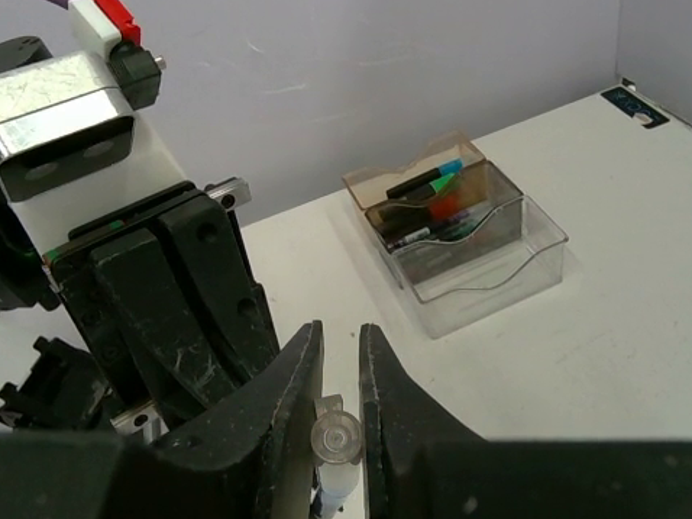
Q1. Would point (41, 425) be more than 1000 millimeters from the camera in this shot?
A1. No.

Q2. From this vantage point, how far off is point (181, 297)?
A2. Approx. 202 millimeters.

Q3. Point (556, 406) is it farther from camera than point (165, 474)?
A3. Yes.

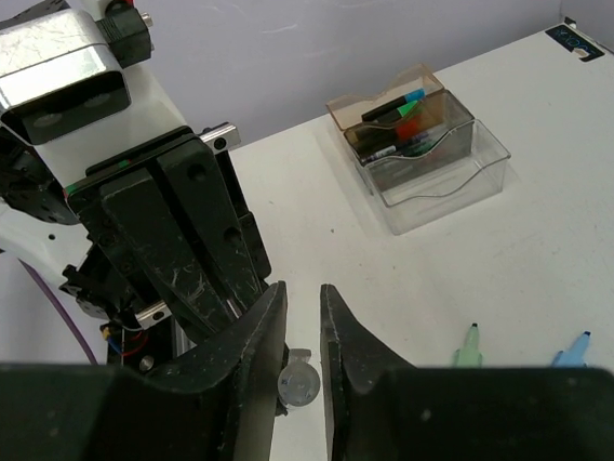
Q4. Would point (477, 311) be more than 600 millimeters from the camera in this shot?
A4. No.

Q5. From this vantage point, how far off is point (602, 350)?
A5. Approx. 396 millimeters.

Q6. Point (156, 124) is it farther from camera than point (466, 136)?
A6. No.

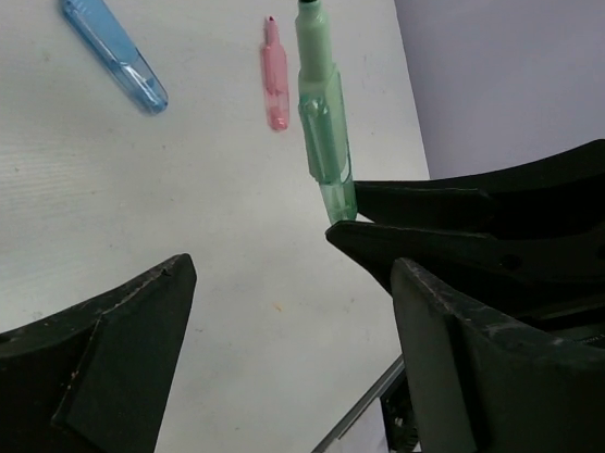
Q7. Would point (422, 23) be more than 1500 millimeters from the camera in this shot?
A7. No.

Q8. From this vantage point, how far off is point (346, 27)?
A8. Approx. 563 millimeters.

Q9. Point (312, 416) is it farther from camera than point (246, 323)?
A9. Yes.

